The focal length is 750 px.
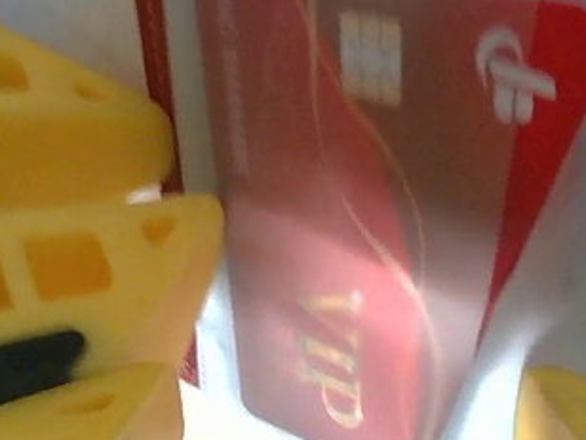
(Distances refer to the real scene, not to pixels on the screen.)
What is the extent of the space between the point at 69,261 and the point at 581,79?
6.9 cm

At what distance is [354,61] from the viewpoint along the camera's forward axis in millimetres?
98

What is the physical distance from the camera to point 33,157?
0.119m

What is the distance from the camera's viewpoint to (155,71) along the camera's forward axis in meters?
0.127

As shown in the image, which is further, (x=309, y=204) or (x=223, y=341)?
(x=223, y=341)

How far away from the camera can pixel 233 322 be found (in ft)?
0.464

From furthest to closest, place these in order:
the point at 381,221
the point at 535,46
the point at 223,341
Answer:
1. the point at 223,341
2. the point at 381,221
3. the point at 535,46

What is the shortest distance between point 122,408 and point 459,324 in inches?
1.98

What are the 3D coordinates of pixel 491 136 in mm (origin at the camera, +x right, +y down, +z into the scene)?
(25, -10, 92)

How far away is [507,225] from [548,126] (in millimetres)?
15

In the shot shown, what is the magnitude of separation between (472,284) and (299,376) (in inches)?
1.72

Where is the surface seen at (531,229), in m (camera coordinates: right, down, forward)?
(0.030, 0.001, 0.094)

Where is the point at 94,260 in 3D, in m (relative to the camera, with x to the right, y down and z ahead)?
(-0.026, 0.005, 0.103)

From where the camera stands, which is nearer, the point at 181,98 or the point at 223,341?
the point at 181,98

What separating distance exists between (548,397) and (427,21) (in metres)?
0.046

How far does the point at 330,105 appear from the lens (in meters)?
0.103

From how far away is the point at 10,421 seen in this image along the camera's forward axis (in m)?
0.079

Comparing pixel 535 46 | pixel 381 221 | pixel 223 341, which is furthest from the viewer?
pixel 223 341

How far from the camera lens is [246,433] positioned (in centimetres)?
16.4

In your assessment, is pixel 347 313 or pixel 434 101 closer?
pixel 434 101

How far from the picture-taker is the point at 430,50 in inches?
3.60

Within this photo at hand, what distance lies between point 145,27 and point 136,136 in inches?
0.71

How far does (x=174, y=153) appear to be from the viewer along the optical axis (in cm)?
13.1
